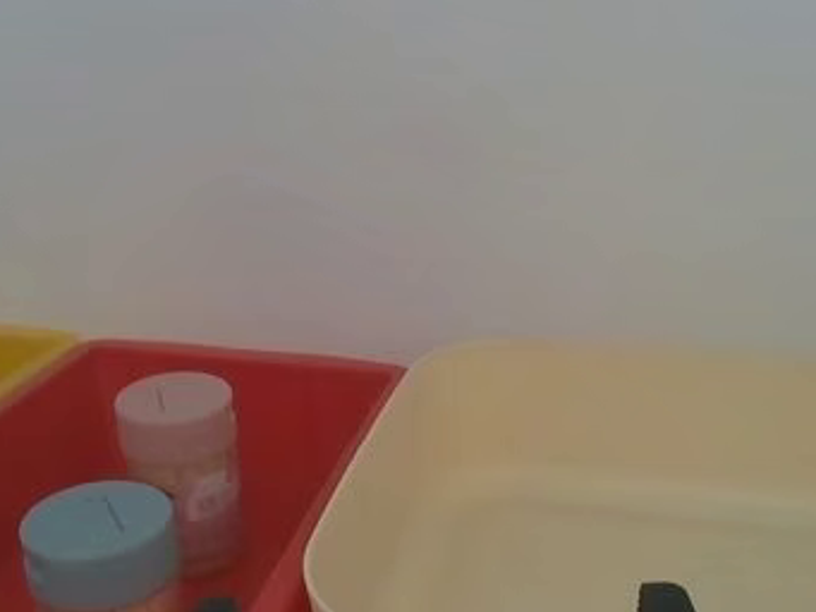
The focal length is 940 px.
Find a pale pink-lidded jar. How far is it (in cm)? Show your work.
Location: (173, 417)
Edge pixels: (169, 372), (198, 574)
Apparent span = √((198 - 169)² + (574 - 372)²) = 204 px
Actual span ≈ 8.8 cm
Depth = focal length × actual span / apparent span = 940 × 8.8 / 204 = 40.5 cm
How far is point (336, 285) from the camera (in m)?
0.527
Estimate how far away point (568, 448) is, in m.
0.474
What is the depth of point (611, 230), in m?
0.471
